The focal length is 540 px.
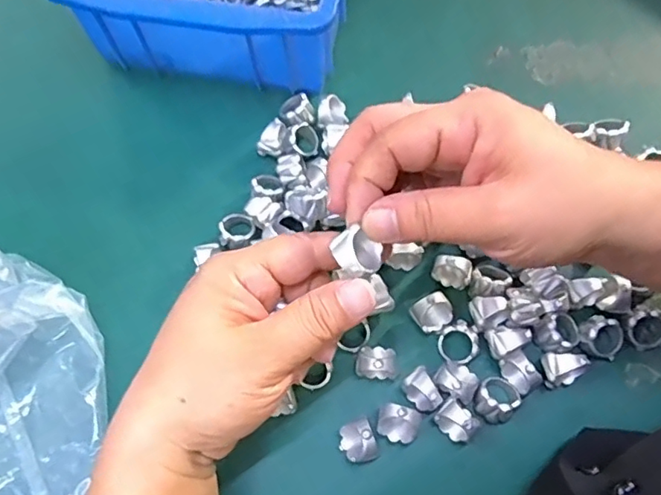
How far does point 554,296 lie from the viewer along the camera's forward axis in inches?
11.41

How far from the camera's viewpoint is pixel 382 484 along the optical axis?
272mm

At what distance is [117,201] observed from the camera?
13.49 inches

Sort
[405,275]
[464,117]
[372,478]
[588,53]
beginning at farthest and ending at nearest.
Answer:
1. [588,53]
2. [405,275]
3. [372,478]
4. [464,117]

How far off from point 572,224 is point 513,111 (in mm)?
47

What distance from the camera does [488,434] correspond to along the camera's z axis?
0.280 metres

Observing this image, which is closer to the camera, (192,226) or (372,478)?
(372,478)

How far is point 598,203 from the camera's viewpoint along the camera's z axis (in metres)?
0.203

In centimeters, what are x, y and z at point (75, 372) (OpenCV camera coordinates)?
(-14.1, 6.9, 29.7)

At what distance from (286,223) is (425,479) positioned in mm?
158

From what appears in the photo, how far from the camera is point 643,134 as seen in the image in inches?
13.92

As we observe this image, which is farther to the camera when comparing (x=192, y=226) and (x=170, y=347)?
(x=192, y=226)

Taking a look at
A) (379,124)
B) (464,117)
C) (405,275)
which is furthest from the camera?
(405,275)

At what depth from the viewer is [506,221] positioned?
20.1cm

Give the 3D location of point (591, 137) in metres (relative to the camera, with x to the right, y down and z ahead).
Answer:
(0.160, -0.067, 0.336)

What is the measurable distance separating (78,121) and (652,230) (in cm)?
35.5

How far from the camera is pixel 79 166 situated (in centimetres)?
35.9

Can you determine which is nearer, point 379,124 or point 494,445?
point 379,124

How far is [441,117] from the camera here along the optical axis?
0.689 ft

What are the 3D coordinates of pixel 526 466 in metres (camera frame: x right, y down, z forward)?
(0.099, 0.111, 0.273)

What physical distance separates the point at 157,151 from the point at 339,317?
0.682 ft

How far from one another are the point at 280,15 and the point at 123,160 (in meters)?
0.140
